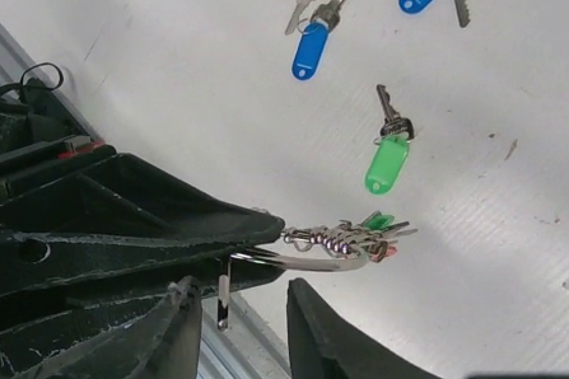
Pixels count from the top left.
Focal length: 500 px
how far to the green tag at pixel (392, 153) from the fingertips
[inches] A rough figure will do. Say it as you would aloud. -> Eleven inches.
